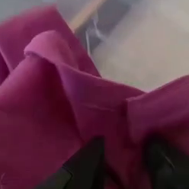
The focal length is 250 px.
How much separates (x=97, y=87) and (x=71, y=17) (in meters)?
0.196

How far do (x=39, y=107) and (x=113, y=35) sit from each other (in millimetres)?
169

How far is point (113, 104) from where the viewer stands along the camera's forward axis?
4.20 inches

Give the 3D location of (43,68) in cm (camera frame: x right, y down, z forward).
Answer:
(-2.4, -1.2, 11.9)

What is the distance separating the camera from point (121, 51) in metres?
0.259

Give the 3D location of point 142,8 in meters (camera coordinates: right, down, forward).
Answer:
(0.053, -0.094, 0.273)

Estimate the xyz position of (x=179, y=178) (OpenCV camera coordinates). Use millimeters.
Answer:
(24, 24, 69)

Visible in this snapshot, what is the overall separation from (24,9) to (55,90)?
0.215 meters

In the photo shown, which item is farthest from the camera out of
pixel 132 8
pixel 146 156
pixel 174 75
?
pixel 132 8

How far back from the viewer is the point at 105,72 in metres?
0.253

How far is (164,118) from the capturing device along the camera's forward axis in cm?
10.0

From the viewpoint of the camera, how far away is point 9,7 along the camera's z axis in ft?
1.006

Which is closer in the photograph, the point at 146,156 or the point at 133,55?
the point at 146,156

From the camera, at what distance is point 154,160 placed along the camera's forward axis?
0.293 ft

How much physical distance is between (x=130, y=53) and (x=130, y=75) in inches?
0.99

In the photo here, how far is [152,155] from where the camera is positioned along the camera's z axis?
9.1 centimetres

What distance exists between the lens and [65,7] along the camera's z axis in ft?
0.953

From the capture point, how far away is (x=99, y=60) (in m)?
0.260

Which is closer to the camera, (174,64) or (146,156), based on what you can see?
(146,156)

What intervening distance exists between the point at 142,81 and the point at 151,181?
0.158 meters

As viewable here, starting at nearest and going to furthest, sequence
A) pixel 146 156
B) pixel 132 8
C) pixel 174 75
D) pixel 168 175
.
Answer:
pixel 168 175
pixel 146 156
pixel 174 75
pixel 132 8

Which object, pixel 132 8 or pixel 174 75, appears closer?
pixel 174 75

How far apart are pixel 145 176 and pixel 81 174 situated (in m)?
0.044
